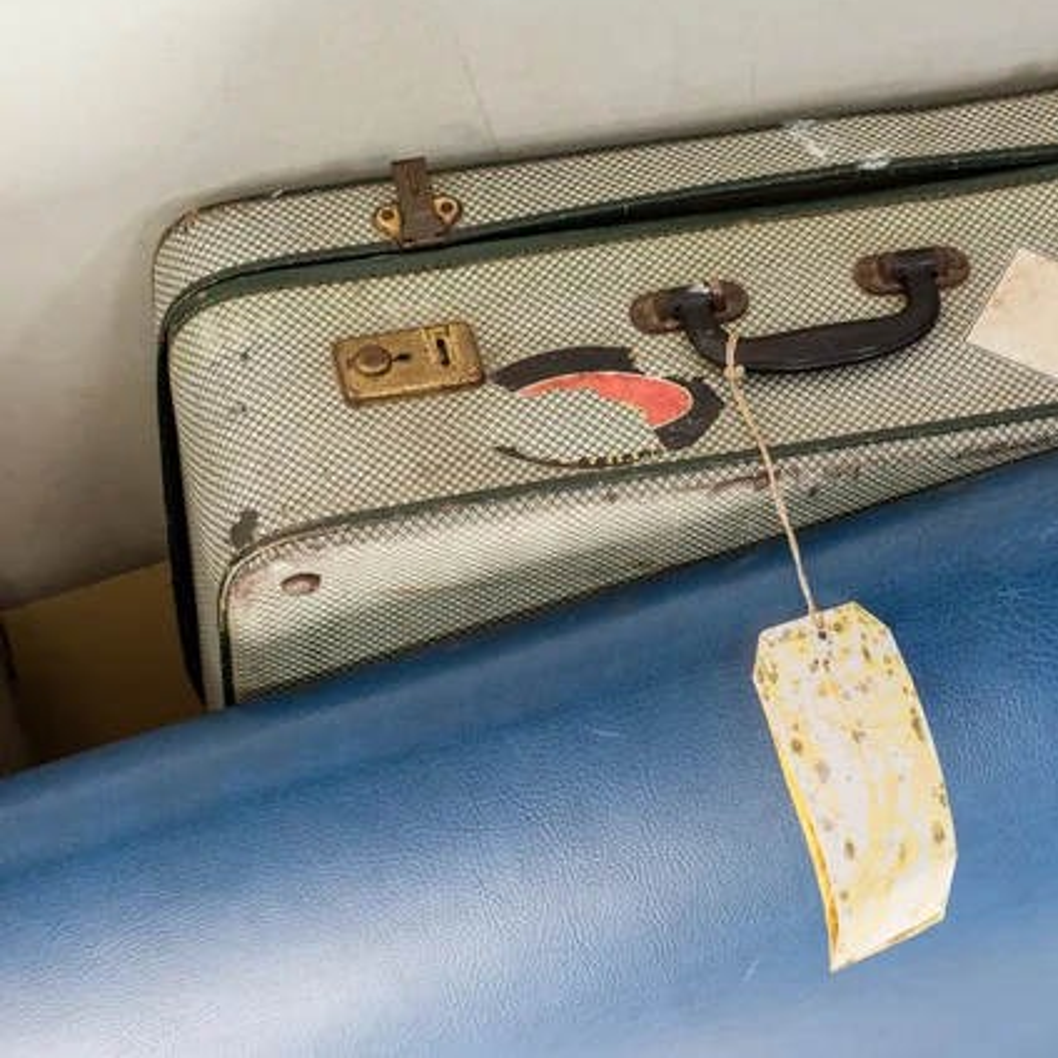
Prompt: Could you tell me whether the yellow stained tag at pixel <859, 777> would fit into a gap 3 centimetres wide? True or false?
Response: False.

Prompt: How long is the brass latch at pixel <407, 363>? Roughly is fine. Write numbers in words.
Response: Seven centimetres.

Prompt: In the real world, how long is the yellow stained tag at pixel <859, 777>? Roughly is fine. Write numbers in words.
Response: Fifteen centimetres.

